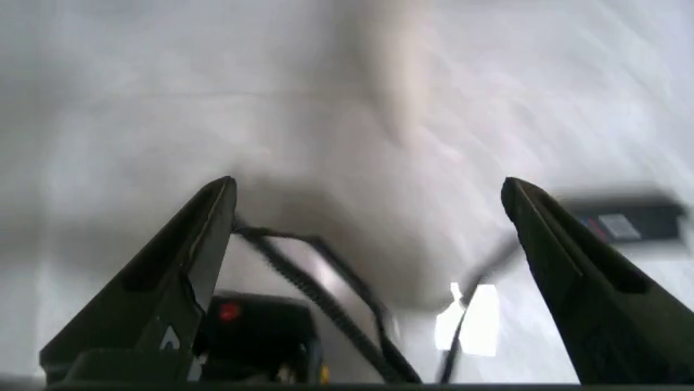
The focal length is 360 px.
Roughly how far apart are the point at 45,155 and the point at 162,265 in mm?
1094

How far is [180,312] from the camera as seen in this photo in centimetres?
9.0

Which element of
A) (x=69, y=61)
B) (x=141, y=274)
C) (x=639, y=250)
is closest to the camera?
(x=141, y=274)

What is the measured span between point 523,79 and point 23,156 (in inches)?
45.52

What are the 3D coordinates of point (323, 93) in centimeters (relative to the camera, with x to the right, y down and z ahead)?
(-4.8, -22.3, 78.4)

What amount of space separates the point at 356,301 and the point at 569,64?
62.3 centimetres

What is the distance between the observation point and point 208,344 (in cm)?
53.7

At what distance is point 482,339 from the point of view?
70.0 centimetres

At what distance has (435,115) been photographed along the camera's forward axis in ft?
2.422

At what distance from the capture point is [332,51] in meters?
0.786

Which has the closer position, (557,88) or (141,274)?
(141,274)

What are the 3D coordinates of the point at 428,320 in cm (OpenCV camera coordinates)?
(16.9, 25.5, 72.3)

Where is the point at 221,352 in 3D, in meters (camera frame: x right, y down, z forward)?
(-0.186, 0.236, 0.533)

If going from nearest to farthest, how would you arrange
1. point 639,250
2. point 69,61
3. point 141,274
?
point 141,274, point 639,250, point 69,61

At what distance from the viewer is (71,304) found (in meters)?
0.916

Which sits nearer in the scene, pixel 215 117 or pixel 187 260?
pixel 187 260

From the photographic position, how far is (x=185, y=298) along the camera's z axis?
3.64 inches

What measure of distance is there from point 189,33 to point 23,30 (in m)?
0.378

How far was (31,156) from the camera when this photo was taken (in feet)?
2.878

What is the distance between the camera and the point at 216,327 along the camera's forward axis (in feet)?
1.754

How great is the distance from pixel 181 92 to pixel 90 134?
0.906 ft

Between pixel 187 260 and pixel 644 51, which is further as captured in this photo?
pixel 644 51

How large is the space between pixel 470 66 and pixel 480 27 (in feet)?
0.272
